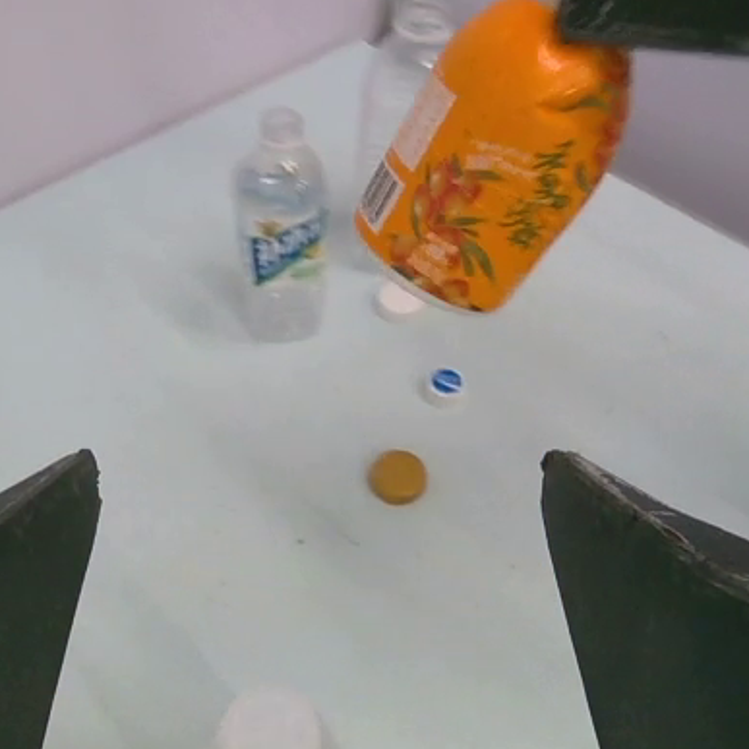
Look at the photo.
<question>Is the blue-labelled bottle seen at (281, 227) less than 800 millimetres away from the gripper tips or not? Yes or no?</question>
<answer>yes</answer>
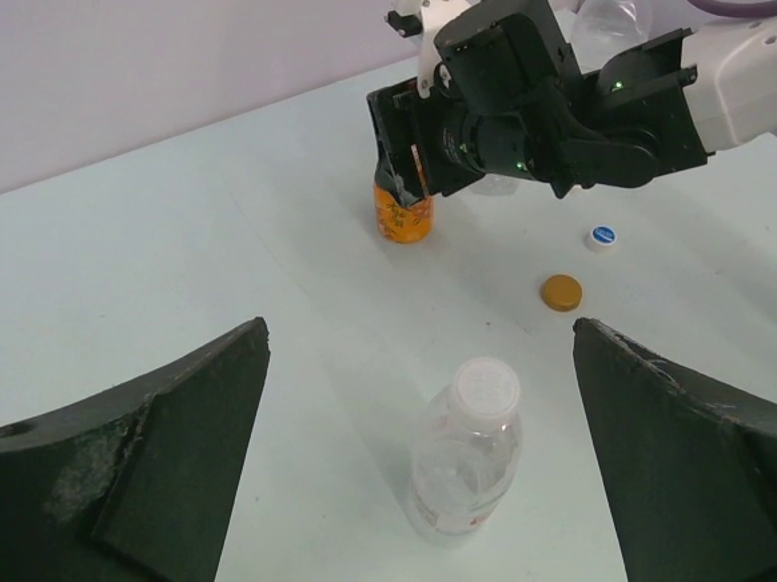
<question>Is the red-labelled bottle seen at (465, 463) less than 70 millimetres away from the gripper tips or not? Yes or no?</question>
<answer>no</answer>
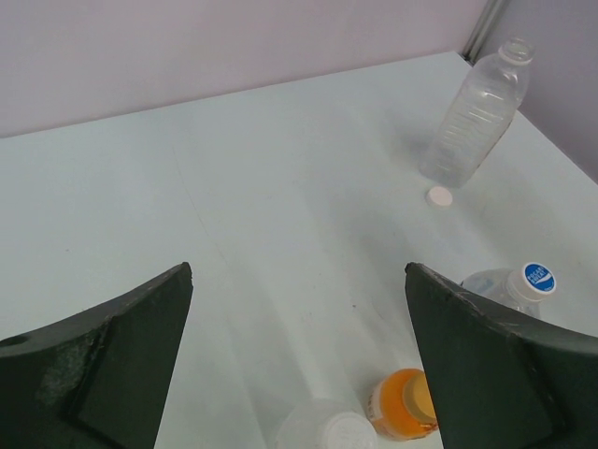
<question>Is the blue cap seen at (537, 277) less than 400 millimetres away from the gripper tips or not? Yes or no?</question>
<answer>yes</answer>
